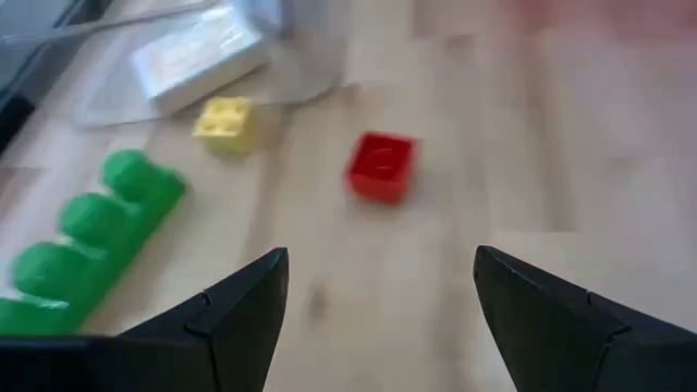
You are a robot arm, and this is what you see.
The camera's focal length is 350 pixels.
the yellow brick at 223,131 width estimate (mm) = 35
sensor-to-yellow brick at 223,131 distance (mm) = 224
